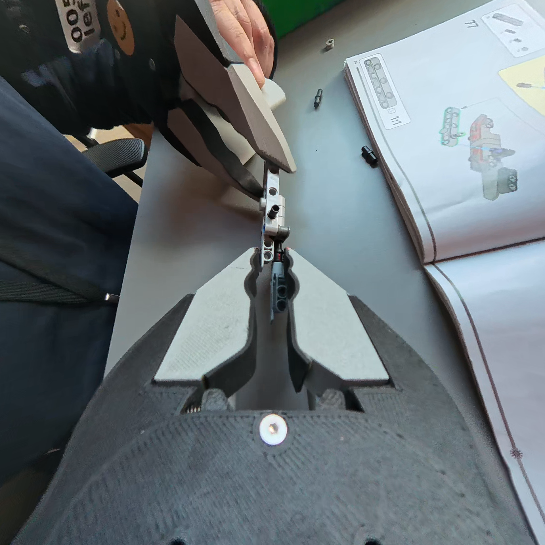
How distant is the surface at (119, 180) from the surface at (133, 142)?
70.0 centimeters
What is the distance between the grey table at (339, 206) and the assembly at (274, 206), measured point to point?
5.8 centimeters
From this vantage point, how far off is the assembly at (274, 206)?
13.4 centimeters
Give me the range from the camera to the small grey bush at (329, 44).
22.1 centimeters
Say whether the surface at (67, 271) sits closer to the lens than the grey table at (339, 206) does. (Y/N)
N
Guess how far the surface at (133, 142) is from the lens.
44.1 centimeters
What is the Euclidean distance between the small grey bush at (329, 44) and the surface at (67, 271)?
33.1 centimeters
